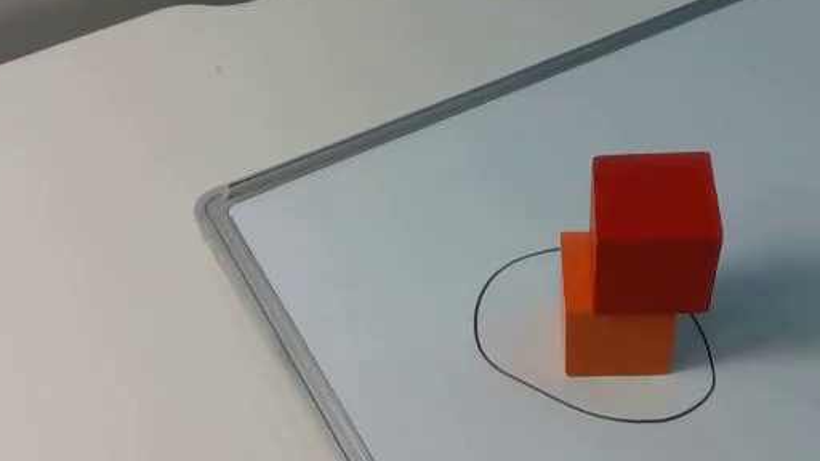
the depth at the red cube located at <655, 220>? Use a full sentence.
The estimated depth of the red cube located at <655, 220> from the camera is 0.396 m.
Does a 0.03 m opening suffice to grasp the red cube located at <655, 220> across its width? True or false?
false
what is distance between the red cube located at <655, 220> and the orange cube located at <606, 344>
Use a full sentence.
distance from the red cube located at <655, 220> to the orange cube located at <606, 344> is roughly 0.076 m
